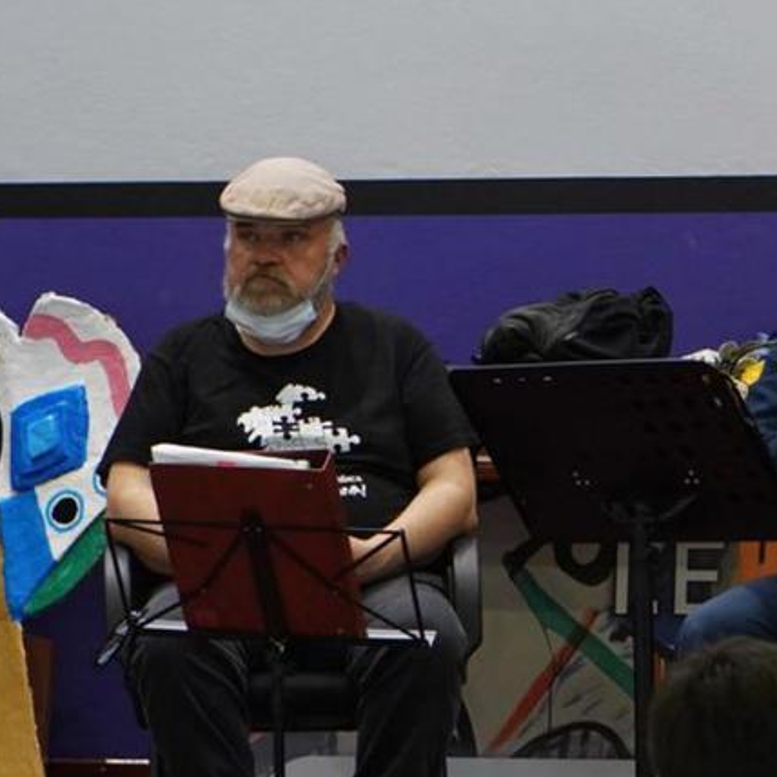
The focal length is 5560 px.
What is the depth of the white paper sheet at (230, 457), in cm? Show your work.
Opposite edges: (151, 453), (308, 459)
Physical size: about 23.6 cm
Apparent size = sqrt((308 - 151)^2 + (459 - 453)^2) = 157 px
Distance = focal length * physical size / apparent size = 5560 * 23.6 / 157 = 835.8 cm
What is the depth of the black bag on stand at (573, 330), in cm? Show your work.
Opposite edges: (484, 334), (673, 326)
Physical size: about 36.3 cm
Apparent size = sqrt((673 - 484)^2 + (334 - 326)^2) = 189 px
Distance = focal length * physical size / apparent size = 5560 * 36.3 / 189 = 1067.9 cm
